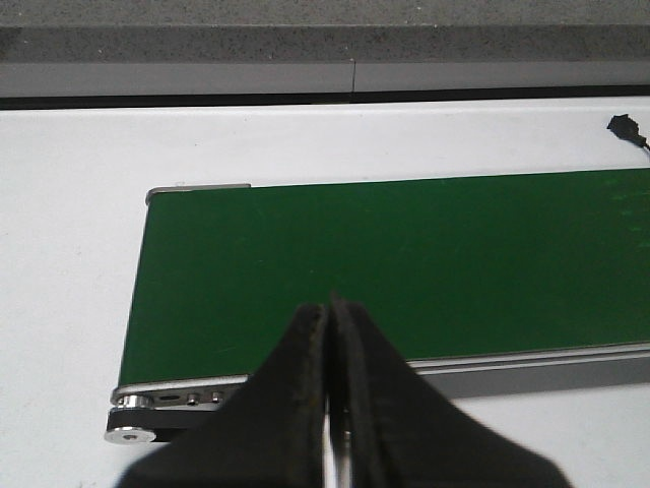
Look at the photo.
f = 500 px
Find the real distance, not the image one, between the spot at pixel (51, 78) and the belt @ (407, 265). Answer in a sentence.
The straight-line distance between the spot at pixel (51, 78) and the belt @ (407, 265) is 42.4 cm.

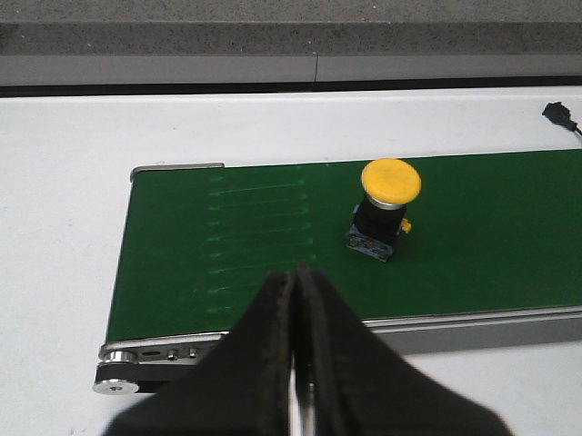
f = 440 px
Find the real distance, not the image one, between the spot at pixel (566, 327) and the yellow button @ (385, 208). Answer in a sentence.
The straight-line distance between the spot at pixel (566, 327) and the yellow button @ (385, 208) is 17.5 cm.

